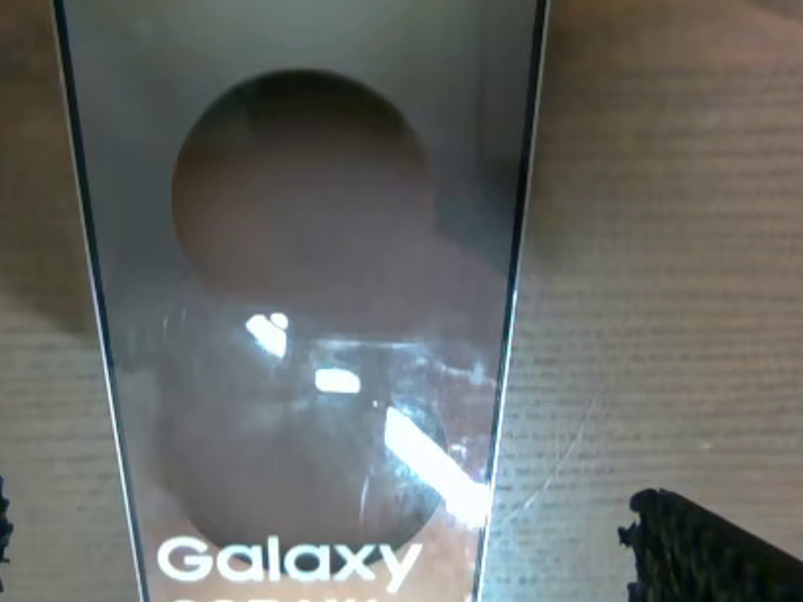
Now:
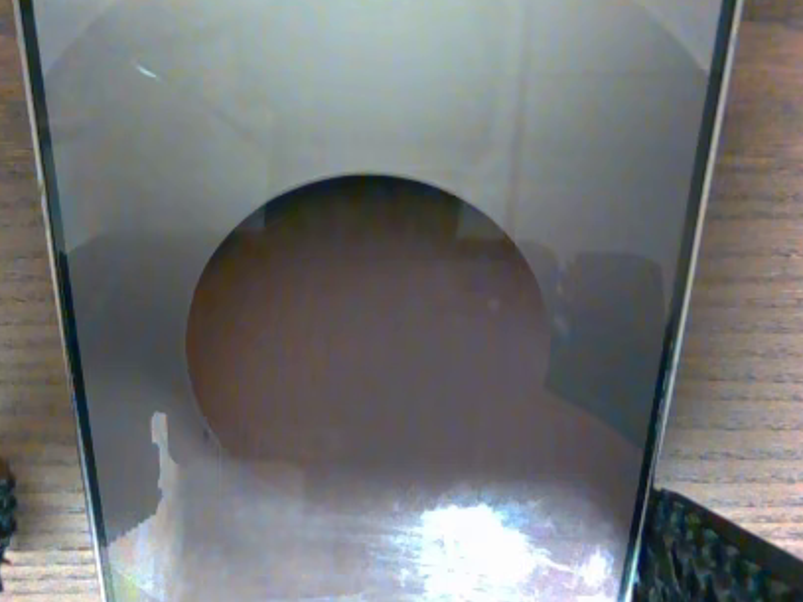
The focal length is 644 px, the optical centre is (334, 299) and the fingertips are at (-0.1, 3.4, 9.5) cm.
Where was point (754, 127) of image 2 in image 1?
[585, 42]
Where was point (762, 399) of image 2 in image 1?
[606, 249]
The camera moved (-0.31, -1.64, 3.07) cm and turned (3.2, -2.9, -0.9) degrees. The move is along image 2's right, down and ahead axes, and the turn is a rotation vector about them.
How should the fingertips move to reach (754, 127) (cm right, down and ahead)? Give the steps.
Same point in image 1: (585, 42)
Lens distortion: small
With the camera's turn undone = (585, 42) rotated by (-3.2, 2.9, 0.9) degrees = (622, 82)
Disparity in x = 622 − 754 = -132 px
Pixels from centre = 622 − 334 = 288 px
Depth = (focal length × move right − pixels from centre × move ahead) / disparity = (644 × (-0.31) − 288 × 3.07) / (-132) = (-199.64 − 884.16) / (-132) = -1083.8 / (-132) = 8.2 cm
Right of the camera = (x − centre x) × depth / focal length = (754 − 334) × 8.2 / 644 = 5.3 cm
Down from the camera = (y − centre y) × depth / focal length = (127 − 299) × 8.2 / 644 = -2.2 cm
From the fingertips = (right, down, depth) − fingertips = (5.3, -2.2, 8.2) − (-0.1, 3.4, 9.5) = (5.4, -5.6, -1.3) cm
Between the fingers? no
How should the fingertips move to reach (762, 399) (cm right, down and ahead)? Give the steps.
Same point in image 1: (606, 249)
Lens distortion: small
With the camera's turn undone = (606, 249) rotated by (-3.2, 2.9, 0.9) degrees = (645, 289)
Disparity in x = 645 − 762 = -117 px
Pixels from centre = 645 − 334 = 311 px
Depth = (focal length × move right − pixels from centre × move ahead) / disparity = (644 × (-0.31) − 311 × 3.07) / (-117) = (-199.64 − 954.77) / (-117) = -1154.41 / (-117) = 9.9 cm
Right of the camera = (x − centre x) × depth / focal length = (762 − 334) × 9.9 / 644 = 6.6 cm
Down from the camera = (y − centre y) × depth / focal length = (399 − 299) × 9.9 / 644 = 1.5 cm
From the fingertips = (right, down, depth) − fingertips = (6.6, 1.5, 9.9) − (-0.1, 3.4, 9.5) = (6.7, -1.9, 0.4) cm
Between the fingers? no
